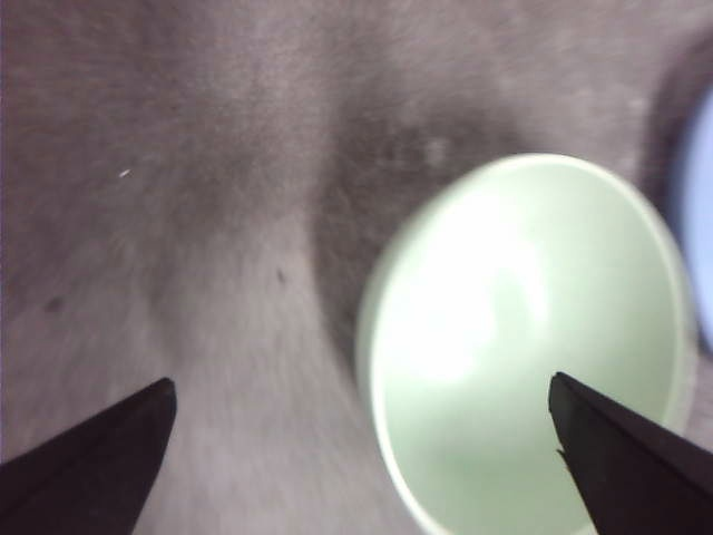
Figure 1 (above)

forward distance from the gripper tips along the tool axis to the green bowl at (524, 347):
0.09 m
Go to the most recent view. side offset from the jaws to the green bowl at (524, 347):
right: 0.07 m
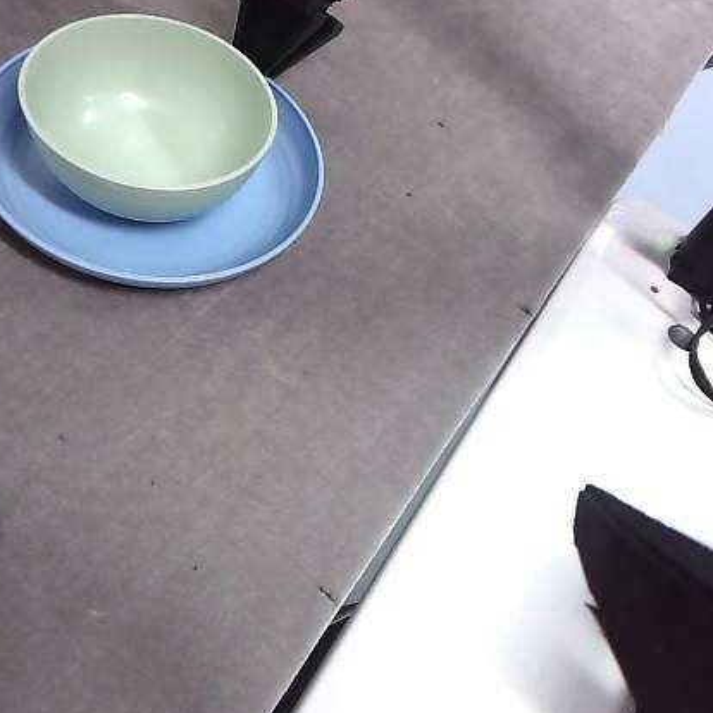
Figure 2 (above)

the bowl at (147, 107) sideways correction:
left: 0.09 m
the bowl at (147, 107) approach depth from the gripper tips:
0.39 m
